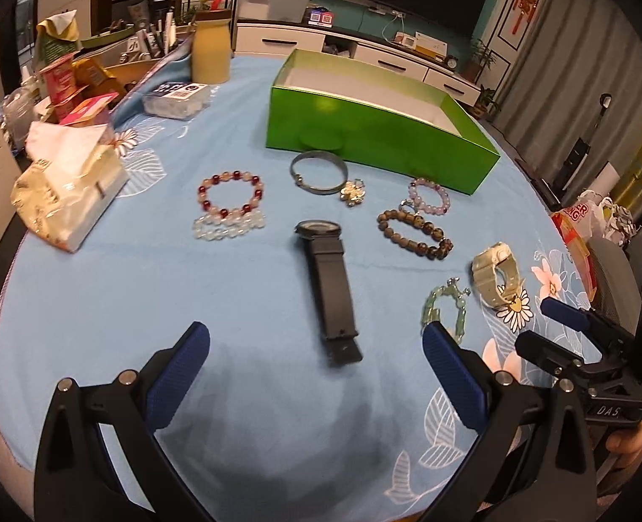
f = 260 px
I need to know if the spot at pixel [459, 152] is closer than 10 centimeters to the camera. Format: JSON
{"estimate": false}
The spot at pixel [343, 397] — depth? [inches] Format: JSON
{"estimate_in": 5.8}
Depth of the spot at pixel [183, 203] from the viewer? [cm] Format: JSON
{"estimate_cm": 19.6}
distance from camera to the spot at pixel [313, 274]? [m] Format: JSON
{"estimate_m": 0.188}
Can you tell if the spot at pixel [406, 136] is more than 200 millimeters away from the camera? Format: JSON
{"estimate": true}
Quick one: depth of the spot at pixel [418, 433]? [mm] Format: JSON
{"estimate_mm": 139}
